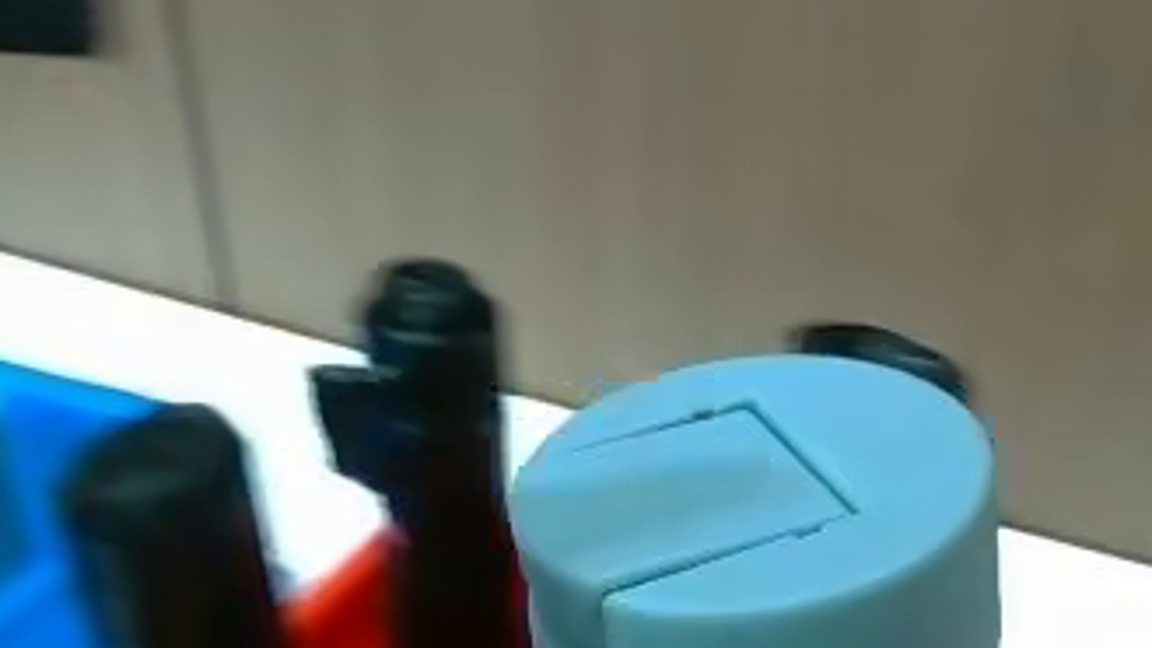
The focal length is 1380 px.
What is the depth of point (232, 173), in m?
0.644
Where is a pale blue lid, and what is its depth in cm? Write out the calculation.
Location: (758, 537)
Edge pixels: (531, 586), (995, 557)
Size in the image = √((995 − 531)² + (586 − 557)²) = 465 px
Actual size ≈ 4.0 cm
Depth = focal length × actual size / size in the image = 1380 × 4.0 / 465 = 11.9 cm
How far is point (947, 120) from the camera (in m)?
0.492
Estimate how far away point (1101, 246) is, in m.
0.491
